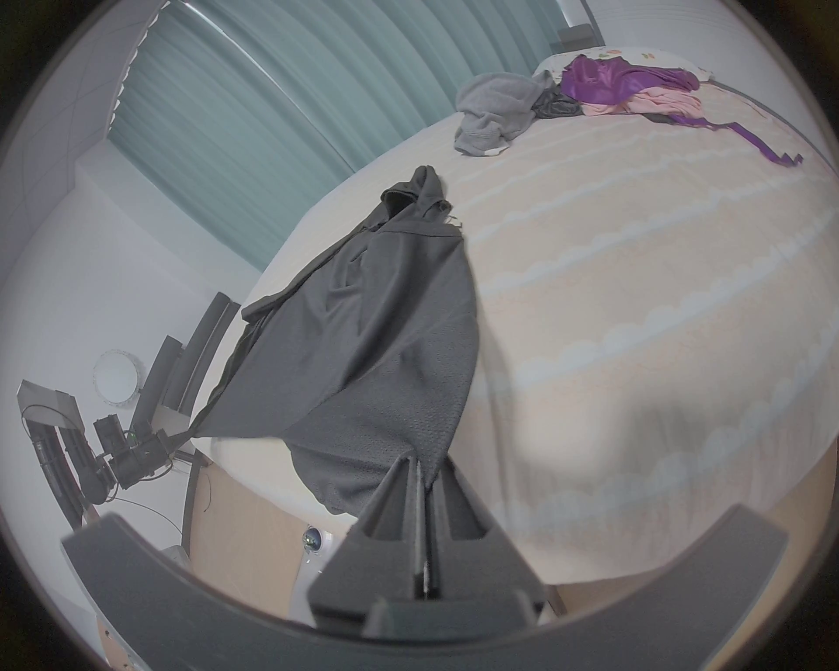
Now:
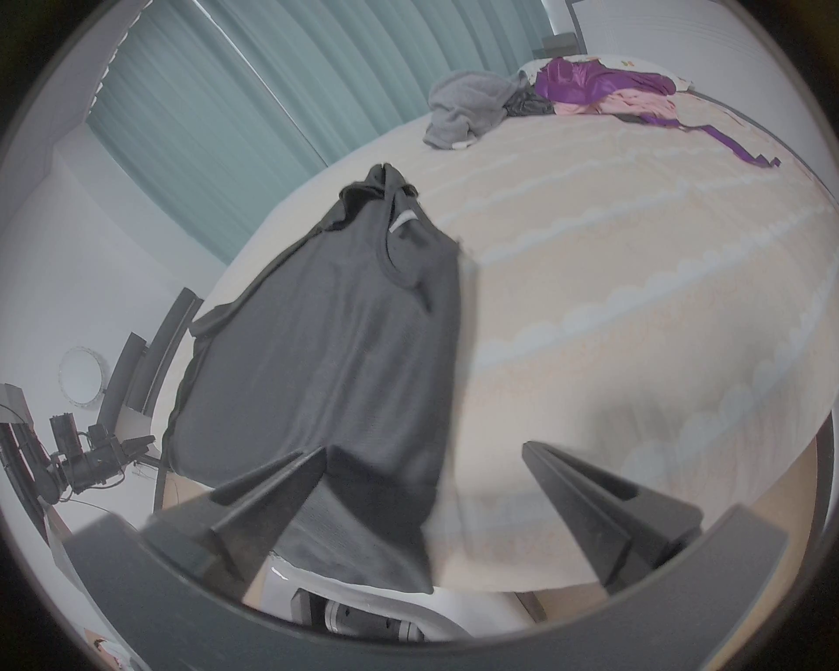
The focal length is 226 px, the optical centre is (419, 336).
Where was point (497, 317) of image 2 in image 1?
[543, 335]
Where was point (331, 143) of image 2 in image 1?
[357, 149]
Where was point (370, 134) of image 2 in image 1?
[394, 138]
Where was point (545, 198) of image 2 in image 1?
[583, 211]
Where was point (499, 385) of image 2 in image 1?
[545, 400]
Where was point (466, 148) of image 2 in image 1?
[498, 155]
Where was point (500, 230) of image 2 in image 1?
[541, 246]
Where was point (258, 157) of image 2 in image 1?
[286, 165]
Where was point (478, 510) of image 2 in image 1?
[524, 509]
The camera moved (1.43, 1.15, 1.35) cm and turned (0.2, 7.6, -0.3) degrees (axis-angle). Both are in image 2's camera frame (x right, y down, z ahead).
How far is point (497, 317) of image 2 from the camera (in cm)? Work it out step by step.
Same point in image 1: (543, 335)
Lens distortion: too large to triangulate
Depth ≈ 12.9 cm
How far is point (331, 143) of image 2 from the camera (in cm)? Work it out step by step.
Same point in image 1: (357, 149)
Lens distortion: too large to triangulate
Depth ≈ 114.9 cm
